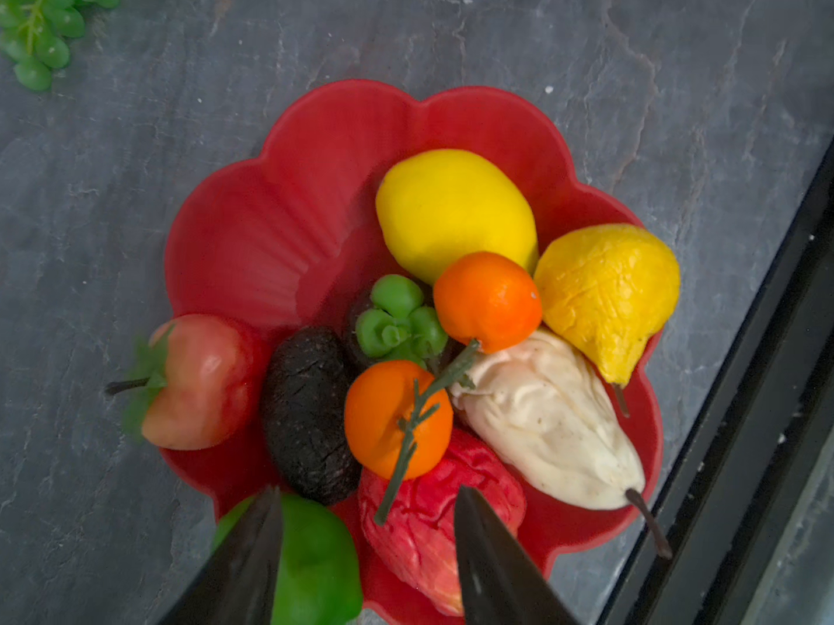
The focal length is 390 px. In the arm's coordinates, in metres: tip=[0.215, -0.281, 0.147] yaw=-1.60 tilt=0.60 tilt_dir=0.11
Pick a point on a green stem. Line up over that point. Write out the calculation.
Green stem: at (464, 358)
Spot straight below the gripper: (379, 446)
Offset right in the image: about 0.033 m
Offset up in the image: about 0.030 m
Image right, in the arm's axes = (cos(yaw), sin(yaw)) = (cos(-1.60), sin(-1.60)) = (-0.029, -1.000)
Image up, in the arm's axes = (-sin(yaw), cos(yaw)) = (1.000, -0.029)
Move = offset right * image right + offset up * image up = 0.033 * (-0.029, -1.000) + 0.030 * (1.000, -0.029) = (0.029, -0.034) m
New position = tip + move = (0.215, -0.281) + (0.029, -0.034) = (0.244, -0.315) m
Distance to move = sqrt(0.029^2 + (-0.034)^2) = 0.045 m
Already lined up (within 0.02 m)? 0.045 >= 0.02, so no
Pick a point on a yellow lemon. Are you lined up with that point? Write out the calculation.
Yellow lemon: at (453, 210)
Spot straight below the gripper: (379, 446)
Offset right in the image: about 0.033 m
Offset up in the image: about 0.092 m
Image right, in the arm's axes = (cos(yaw), sin(yaw)) = (cos(-1.60), sin(-1.60)) = (-0.029, -1.000)
Image up, in the arm's axes = (-sin(yaw), cos(yaw)) = (1.000, -0.029)
Move = offset right * image right + offset up * image up = 0.033 * (-0.029, -1.000) + 0.092 * (1.000, -0.029) = (0.091, -0.036) m
New position = tip + move = (0.215, -0.281) + (0.091, -0.036) = (0.306, -0.317) m
Distance to move = sqrt(0.091^2 + (-0.036)^2) = 0.098 m
Lined up (within 0.02 m)? 0.098 >= 0.02, so no
